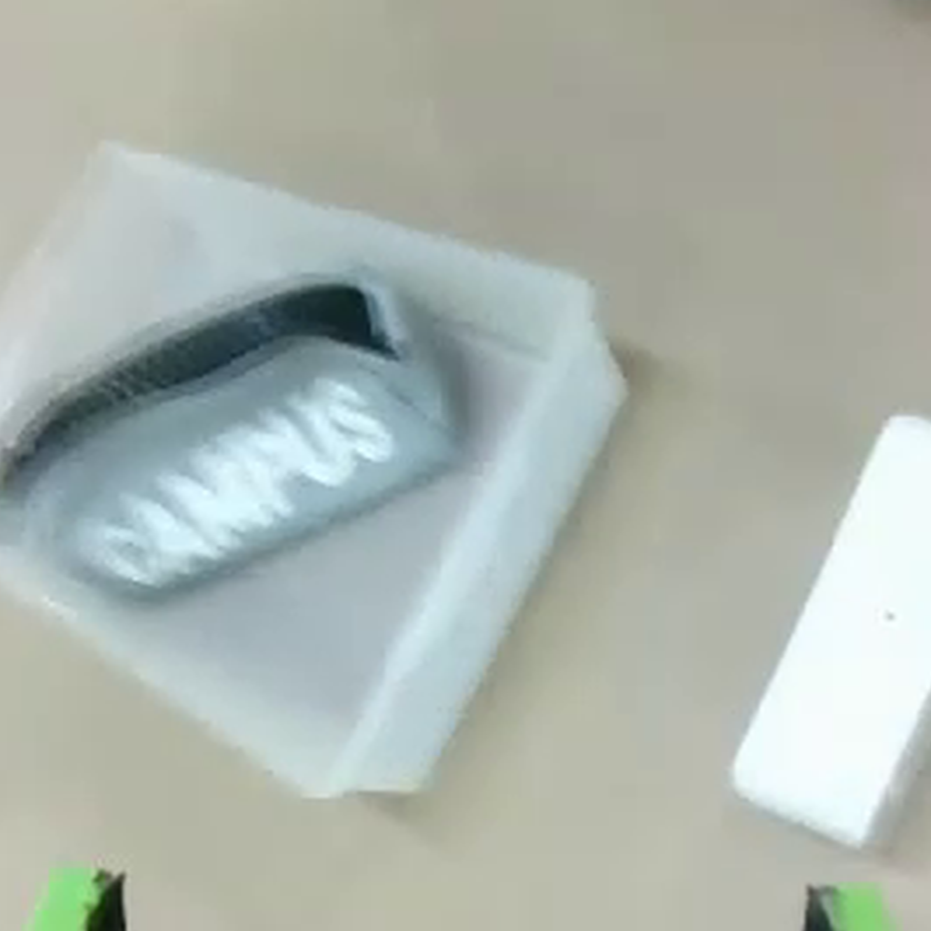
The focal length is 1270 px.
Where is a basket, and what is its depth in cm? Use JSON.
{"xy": [407, 666], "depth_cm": 45.7}
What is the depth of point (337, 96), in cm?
66.7
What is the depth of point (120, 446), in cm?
55.6
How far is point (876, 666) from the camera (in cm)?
36.7
